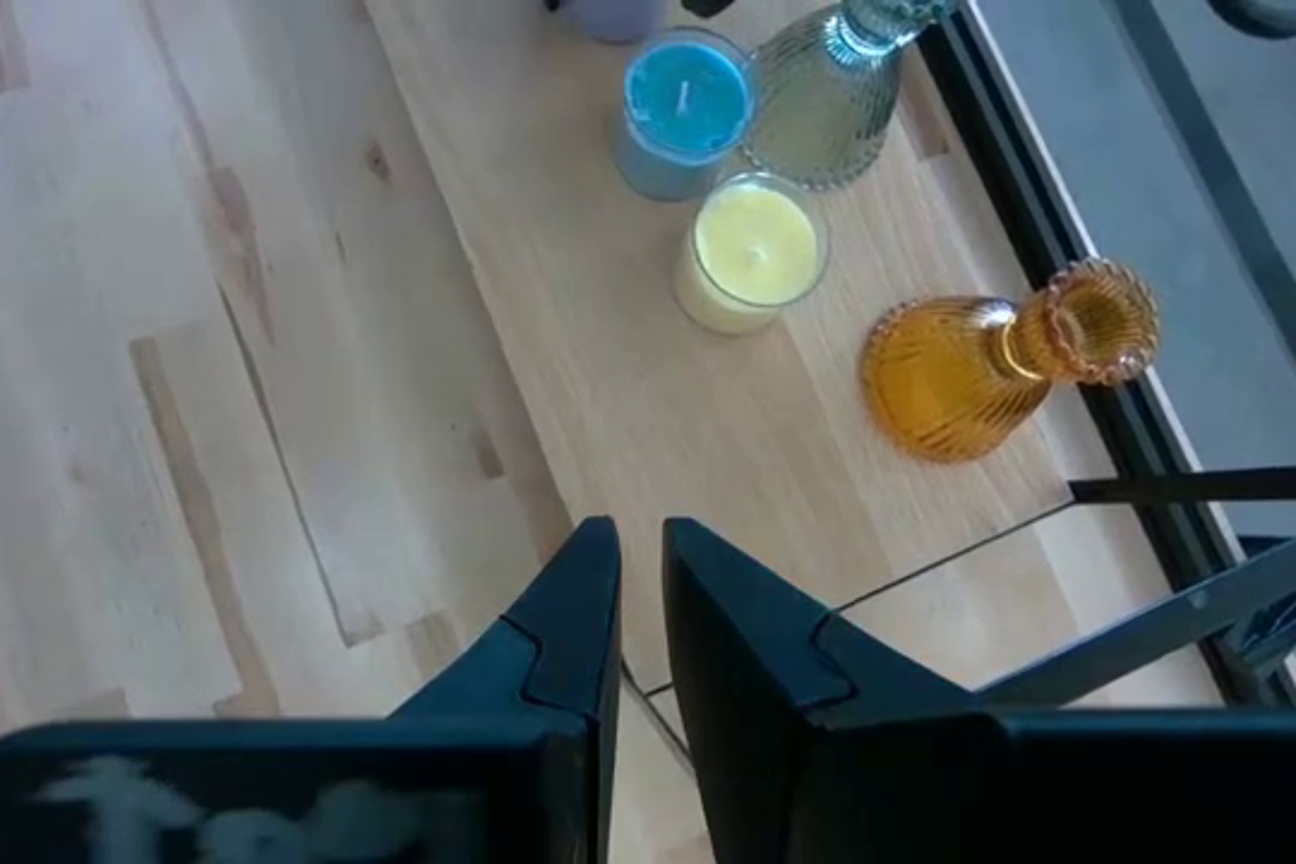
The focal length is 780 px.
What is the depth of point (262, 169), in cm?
35.0
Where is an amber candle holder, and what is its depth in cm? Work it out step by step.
Location: (966, 356)
Opposite edges: (867, 398), (1157, 329)
Span in pixels = sqrt((1157 - 867)^2 + (398 - 329)^2) = 298 px
True span: about 10.0 cm
Depth = focal length * true span / span in pixels = 780 * 10.0 / 298 = 26.2 cm
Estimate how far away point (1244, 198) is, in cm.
139.6
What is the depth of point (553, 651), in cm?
6.8
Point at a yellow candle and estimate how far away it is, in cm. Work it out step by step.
Location: (754, 250)
Opposite edges: (715, 330), (788, 184)
Span in pixels = sqrt((788 - 715)^2 + (330 - 184)^2) = 163 px
True span: about 5.9 cm
Depth = focal length * true span / span in pixels = 780 * 5.9 / 163 = 28.2 cm
